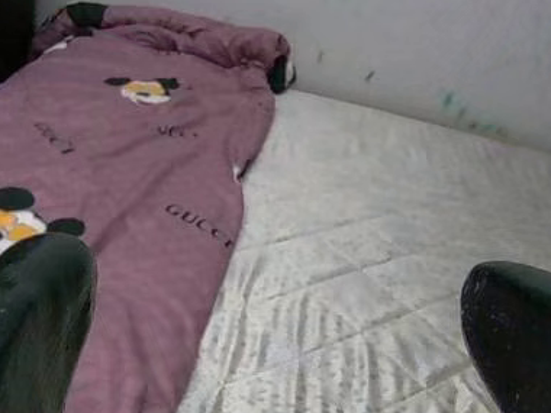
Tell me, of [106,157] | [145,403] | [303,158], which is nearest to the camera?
[145,403]

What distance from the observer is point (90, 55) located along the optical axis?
1143 mm

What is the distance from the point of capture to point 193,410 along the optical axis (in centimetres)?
53.4

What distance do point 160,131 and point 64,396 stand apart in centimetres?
88.7

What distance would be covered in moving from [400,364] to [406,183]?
0.46 metres

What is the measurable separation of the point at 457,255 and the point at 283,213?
0.26m

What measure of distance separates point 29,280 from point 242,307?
0.61 m

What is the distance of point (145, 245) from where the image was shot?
2.247 feet

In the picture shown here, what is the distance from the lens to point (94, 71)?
3.587 ft

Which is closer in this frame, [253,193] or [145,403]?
[145,403]

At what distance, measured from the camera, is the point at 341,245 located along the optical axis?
2.728 feet

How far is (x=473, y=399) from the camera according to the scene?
62.7 centimetres

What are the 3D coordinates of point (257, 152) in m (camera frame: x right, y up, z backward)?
(-0.033, 0.089, -1.006)

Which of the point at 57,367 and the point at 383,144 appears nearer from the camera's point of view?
the point at 57,367

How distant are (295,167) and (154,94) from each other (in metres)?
0.29

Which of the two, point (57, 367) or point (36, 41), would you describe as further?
point (36, 41)

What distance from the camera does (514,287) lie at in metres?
0.09

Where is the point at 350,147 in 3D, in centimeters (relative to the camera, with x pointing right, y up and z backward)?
(13.9, 11.1, -113.5)

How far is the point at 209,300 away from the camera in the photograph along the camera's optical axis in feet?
2.15

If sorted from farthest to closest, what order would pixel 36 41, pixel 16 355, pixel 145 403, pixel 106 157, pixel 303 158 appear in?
pixel 36 41, pixel 303 158, pixel 106 157, pixel 145 403, pixel 16 355

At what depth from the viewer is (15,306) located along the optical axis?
70 millimetres

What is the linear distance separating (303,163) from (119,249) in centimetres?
44.8

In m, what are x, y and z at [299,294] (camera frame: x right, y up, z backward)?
(0.028, -0.108, -0.714)
